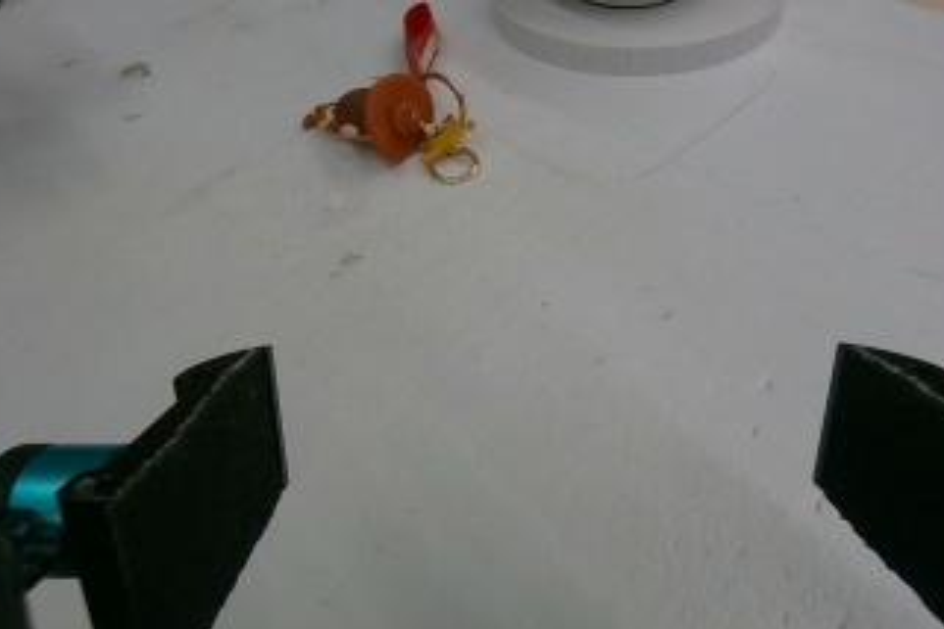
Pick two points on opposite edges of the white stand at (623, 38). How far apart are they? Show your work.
True size: about 14.0 cm
Edges: (507, 38), (769, 38)
Apparent size = 769 - 507 = 262 px
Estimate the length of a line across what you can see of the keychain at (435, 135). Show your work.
True size: about 5.9 cm
Edges: (379, 80), (476, 174)
Apparent size = sqrt((476 - 379)^2 + (174 - 80)^2) = 135 px
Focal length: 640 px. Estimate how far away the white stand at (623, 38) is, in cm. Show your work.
Distance = focal length * true size / apparent size = 640 * 14.0 / 262 = 34.2 cm
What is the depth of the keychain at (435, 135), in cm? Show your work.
Distance = focal length * true size / apparent size = 640 * 5.9 / 135 = 28.0 cm
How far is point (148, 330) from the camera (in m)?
0.248
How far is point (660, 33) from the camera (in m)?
0.328
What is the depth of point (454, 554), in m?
0.181
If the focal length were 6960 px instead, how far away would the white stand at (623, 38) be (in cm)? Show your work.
Distance = focal length * true size / apparent size = 6960 * 14.0 / 262 = 371.9 cm
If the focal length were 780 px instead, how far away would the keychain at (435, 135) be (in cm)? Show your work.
Distance = focal length * true size / apparent size = 780 * 5.9 / 135 = 34.1 cm
